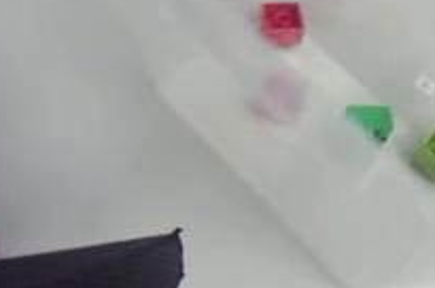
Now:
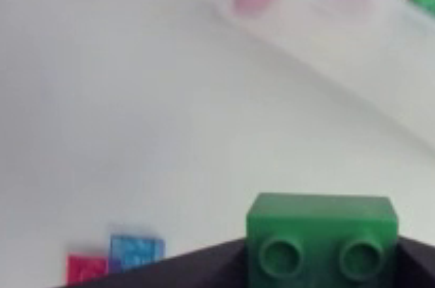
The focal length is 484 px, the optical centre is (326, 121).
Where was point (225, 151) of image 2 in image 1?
[127, 216]
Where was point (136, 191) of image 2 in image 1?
[33, 228]
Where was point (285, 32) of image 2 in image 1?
[211, 117]
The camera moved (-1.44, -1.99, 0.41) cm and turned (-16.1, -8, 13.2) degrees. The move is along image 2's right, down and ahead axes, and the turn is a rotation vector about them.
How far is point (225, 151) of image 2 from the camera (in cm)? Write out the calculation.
Same point in image 1: (127, 216)
Lens distortion: too large to triangulate
Depth by eye ≈ 31.9 cm
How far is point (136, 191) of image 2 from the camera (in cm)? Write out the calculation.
Same point in image 1: (33, 228)
Lens distortion: too large to triangulate
Depth by eye ≈ 31.1 cm
